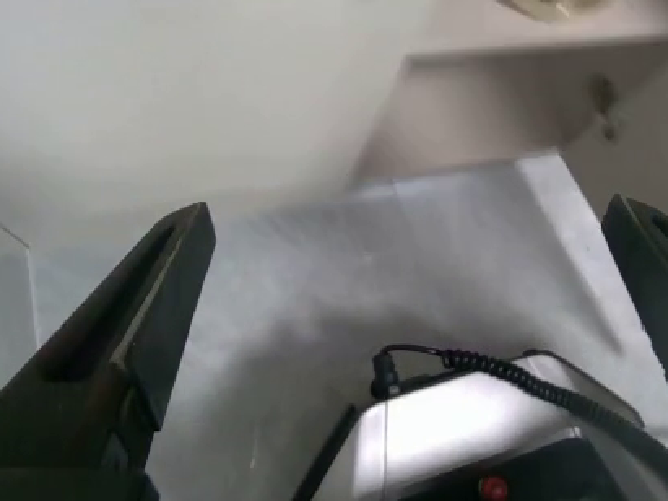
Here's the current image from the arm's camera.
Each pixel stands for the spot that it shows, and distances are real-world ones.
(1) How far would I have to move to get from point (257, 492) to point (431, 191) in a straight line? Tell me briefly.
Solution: About 51.6 cm.
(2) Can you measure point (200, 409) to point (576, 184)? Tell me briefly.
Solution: ~73.3 cm
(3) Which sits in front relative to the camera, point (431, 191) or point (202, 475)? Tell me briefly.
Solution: Looks like point (202, 475).
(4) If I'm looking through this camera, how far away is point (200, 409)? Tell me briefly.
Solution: About 73.0 cm from the camera.
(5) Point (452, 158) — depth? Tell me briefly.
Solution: Somewhere near 76.5 cm.
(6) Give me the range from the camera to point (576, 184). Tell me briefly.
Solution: Roughly 93.5 cm.
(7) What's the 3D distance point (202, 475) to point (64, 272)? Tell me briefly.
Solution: About 31.7 cm, straight-line.
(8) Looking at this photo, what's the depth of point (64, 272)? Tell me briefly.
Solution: About 69.5 cm from the camera.
